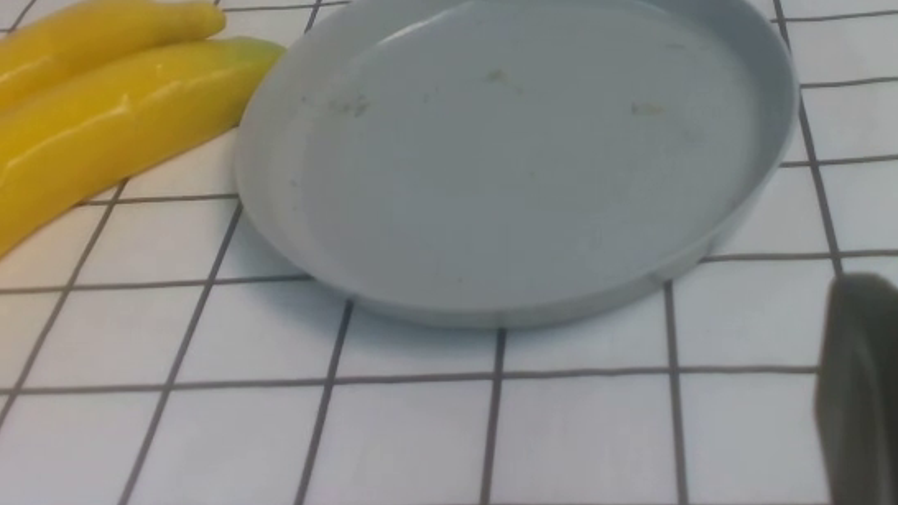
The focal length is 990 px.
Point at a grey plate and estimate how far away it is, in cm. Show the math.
Position in the image: (525, 127)
Edge pixels: (235, 167), (796, 111)
Size in the image = √((796 - 235)² + (167 - 111)²) = 564 px
Actual size ≈ 18.3 cm
Distance = focal length · actual size / size in the image = 990 · 18.3 / 564 = 32.1 cm
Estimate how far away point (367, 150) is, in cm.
34.4
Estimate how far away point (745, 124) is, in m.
0.328
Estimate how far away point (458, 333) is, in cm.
28.4
